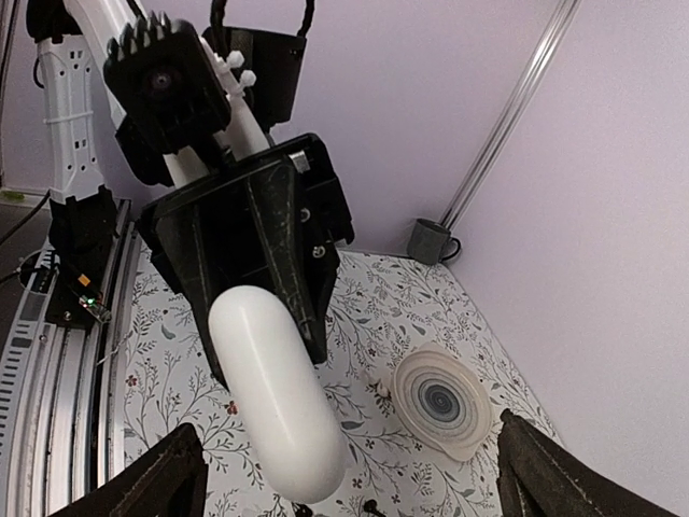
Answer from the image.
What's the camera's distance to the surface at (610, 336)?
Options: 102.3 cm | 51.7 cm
51.7 cm

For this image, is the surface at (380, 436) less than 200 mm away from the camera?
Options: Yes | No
No

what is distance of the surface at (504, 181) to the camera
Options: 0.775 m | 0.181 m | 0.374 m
0.775 m

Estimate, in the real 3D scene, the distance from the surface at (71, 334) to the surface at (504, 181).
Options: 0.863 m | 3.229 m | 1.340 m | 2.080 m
0.863 m

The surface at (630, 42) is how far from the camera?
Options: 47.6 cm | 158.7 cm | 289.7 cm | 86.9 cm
47.6 cm

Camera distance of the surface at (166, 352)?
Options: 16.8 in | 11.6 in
16.8 in

